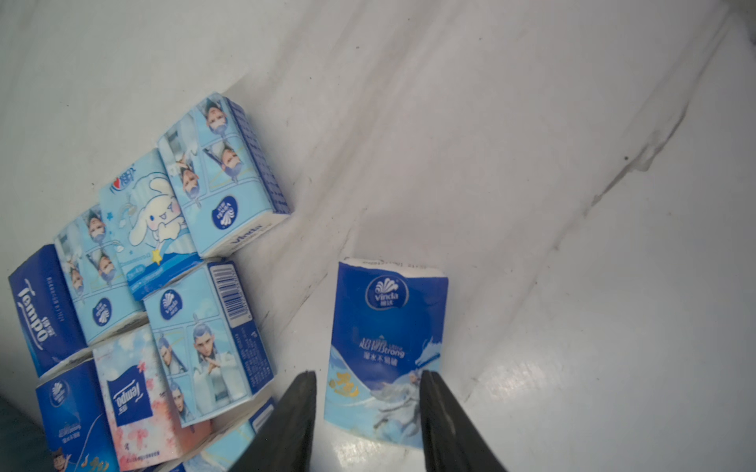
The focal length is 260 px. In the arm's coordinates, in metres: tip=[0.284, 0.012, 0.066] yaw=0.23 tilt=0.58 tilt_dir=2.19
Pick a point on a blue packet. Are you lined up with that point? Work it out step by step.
Blue packet: at (384, 347)
Spot straight below the gripper: (375, 372)
Gap right in the picture ≈ 0.003 m
Gap up in the picture ≈ 0.010 m
Picture right, in the arm's axes = (cos(yaw), sin(yaw)) = (cos(0.23), sin(0.23)) = (0.974, 0.228)
Picture up, in the arm's axes = (-sin(yaw), cos(yaw)) = (-0.228, 0.974)
Move = gap right × picture right + gap up × picture up = 0.003 × (0.974, 0.228) + 0.010 × (-0.228, 0.974) = (0.001, 0.010) m
Target = tip + move = (0.284, 0.012) + (0.001, 0.010) = (0.285, 0.022) m
Distance to move = √(0.001² + 0.010²) = 0.010 m
Lined up (within 0.02 m)? 0.010 < 0.02, so yes
